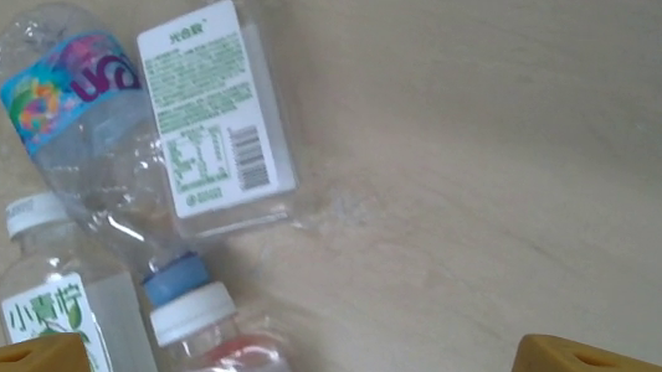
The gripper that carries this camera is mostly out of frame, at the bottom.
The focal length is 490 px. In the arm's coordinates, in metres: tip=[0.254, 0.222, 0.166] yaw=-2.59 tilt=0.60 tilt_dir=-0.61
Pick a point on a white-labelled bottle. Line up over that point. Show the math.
White-labelled bottle: pixel (204, 52)
Going straight down, the gripper lands at: (384, 273)
Error right in the picture ~ -0.077 m
Error up in the picture ~ 0.105 m
Picture right, in the arm's axes = (cos(yaw), sin(yaw)) = (cos(-2.59), sin(-2.59)) = (-0.852, -0.524)
Picture up, in the arm's axes = (-sin(yaw), cos(yaw)) = (0.524, -0.852)
Move = error right * picture right + error up * picture up = -0.077 * (-0.852, -0.524) + 0.105 * (0.524, -0.852) = (0.121, -0.049) m
Goal = tip + move = (0.254, 0.222) + (0.121, -0.049) = (0.375, 0.173) m
Distance to move = sqrt(0.121**2 + (-0.049)**2) = 0.131 m
Lined up before the move (within 0.02 m)? 0.131 >= 0.02, so no
